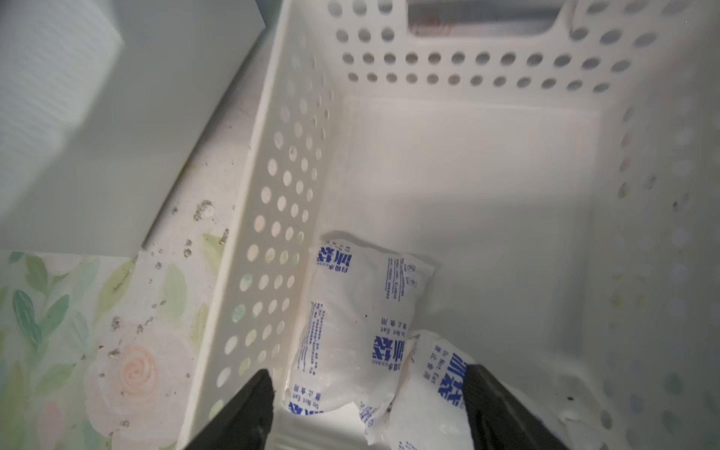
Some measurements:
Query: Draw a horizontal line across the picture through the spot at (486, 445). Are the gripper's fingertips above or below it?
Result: The gripper's fingertips appear above the spot at (486, 445) in the picture.
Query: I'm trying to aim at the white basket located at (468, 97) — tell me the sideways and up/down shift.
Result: 7.8 centimeters to the right and 8.8 centimeters up in the gripper's frame.
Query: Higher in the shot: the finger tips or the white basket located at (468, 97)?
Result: In the shot, the white basket located at (468, 97) appears higher than the finger tips.
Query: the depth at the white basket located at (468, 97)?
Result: The camera is 19.4 centimeters from the white basket located at (468, 97).
